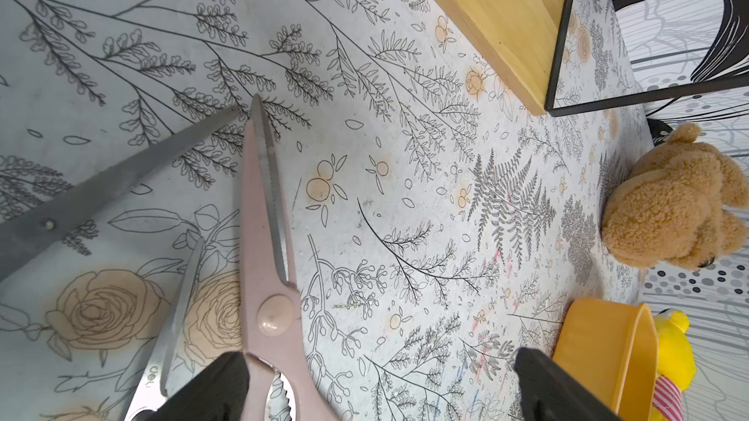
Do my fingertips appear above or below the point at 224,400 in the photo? above
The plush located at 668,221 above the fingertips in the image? yes
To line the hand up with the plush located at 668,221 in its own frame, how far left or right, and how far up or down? right: 34.6 cm; down: 9.1 cm
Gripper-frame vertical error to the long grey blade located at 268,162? up: 4.4 cm
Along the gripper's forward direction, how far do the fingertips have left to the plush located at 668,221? about 23.2 cm
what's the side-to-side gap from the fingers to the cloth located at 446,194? right: 5.0 cm
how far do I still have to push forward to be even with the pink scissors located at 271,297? about 3.2 cm
